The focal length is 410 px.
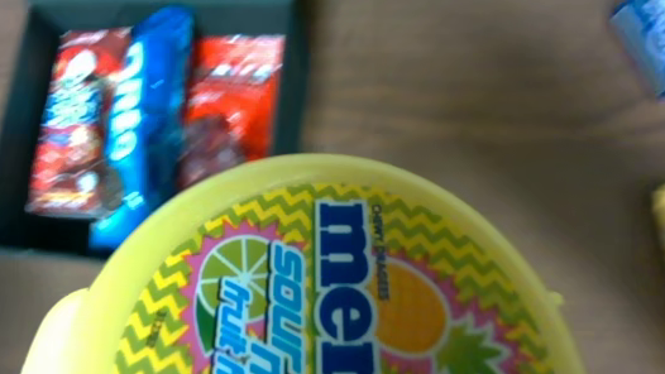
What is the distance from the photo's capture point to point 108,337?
0.058m

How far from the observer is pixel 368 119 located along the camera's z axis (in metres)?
0.329

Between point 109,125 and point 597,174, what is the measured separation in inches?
13.68

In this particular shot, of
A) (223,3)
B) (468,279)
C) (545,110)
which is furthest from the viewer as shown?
(545,110)

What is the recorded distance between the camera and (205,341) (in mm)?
59

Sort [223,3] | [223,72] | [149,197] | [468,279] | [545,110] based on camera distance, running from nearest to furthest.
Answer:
[468,279] < [149,197] < [223,3] < [223,72] < [545,110]

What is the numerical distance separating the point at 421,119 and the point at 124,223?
22.7 cm

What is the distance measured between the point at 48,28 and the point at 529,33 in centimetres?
36.7

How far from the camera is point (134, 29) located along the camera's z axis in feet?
0.948

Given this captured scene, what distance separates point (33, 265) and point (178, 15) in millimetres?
237

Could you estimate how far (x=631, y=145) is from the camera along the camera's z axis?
0.309 metres

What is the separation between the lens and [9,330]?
0.312m

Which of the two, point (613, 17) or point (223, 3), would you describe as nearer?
point (223, 3)

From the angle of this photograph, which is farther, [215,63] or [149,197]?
[215,63]

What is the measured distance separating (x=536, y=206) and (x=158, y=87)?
0.279 m

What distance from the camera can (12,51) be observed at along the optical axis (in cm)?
37.1

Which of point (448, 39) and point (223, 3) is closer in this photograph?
point (223, 3)

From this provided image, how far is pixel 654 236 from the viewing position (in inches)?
11.60

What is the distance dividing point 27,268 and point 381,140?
1.016 ft

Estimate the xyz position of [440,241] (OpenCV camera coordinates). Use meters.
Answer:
(0.019, 0.010, 0.072)

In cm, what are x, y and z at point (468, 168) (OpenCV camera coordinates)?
(10.1, -1.4, 31.4)

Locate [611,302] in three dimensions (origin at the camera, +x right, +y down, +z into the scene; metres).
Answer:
(0.189, 0.079, 0.287)

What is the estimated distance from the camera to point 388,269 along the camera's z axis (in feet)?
0.222
